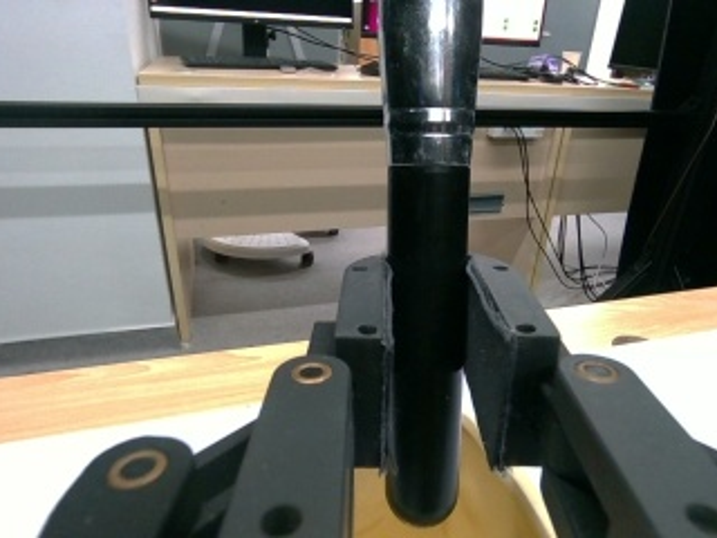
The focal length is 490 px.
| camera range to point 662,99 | 124.4 centimeters |
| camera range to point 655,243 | 138.6 centimeters |
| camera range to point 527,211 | 162.2 centimeters |
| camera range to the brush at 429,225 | 9.4 centimeters |
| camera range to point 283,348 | 41.1 centimeters |
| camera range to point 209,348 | 146.4 centimeters |
